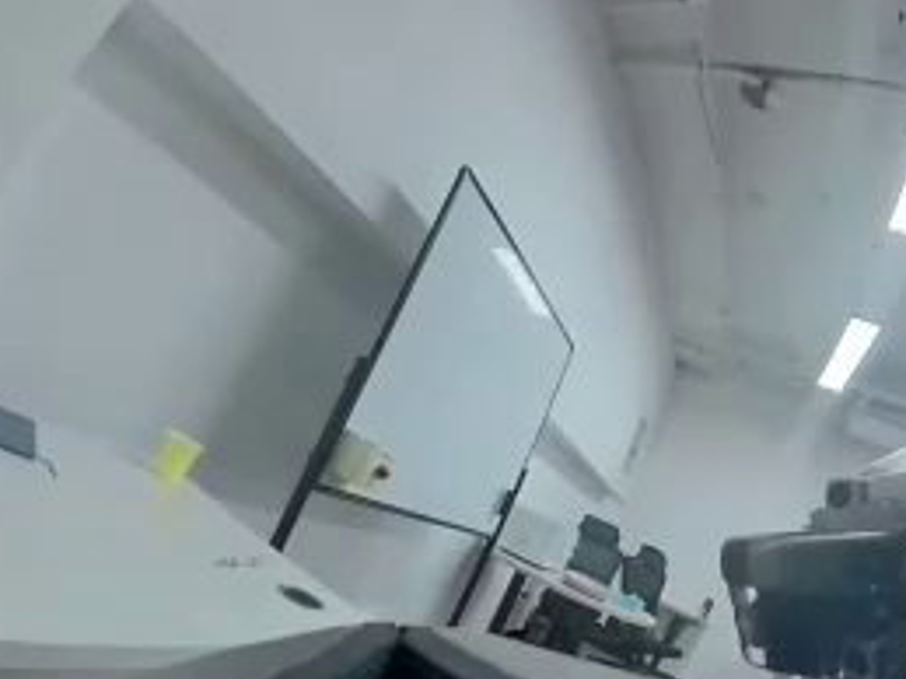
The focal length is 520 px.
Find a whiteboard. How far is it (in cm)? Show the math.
Location: (470, 362)
Endpoints: (406, 508), (520, 252)
Apparent span = sqrt((520 - 406)**2 + (508 - 252)**2) = 280 px
Actual span ~ 88.5 cm
Distance from the camera = focal length * actual span / apparent span = 520 * 88.5 / 280 = 164.4 cm
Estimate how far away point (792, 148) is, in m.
2.446
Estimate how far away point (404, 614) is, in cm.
239.6
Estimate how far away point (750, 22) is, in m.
1.820
